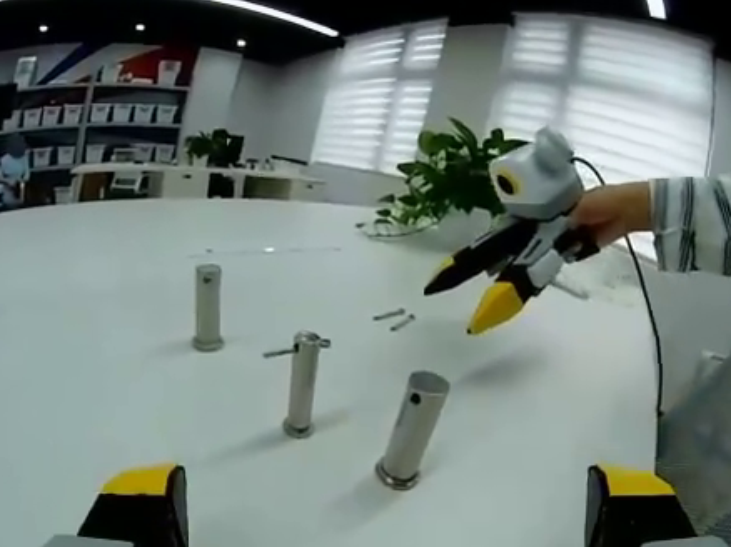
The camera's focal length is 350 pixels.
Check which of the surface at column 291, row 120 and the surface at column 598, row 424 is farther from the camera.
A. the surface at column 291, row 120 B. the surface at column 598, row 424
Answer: A
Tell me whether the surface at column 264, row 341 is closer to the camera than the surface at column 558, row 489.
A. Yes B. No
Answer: B
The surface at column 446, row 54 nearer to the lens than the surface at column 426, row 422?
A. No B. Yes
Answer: A
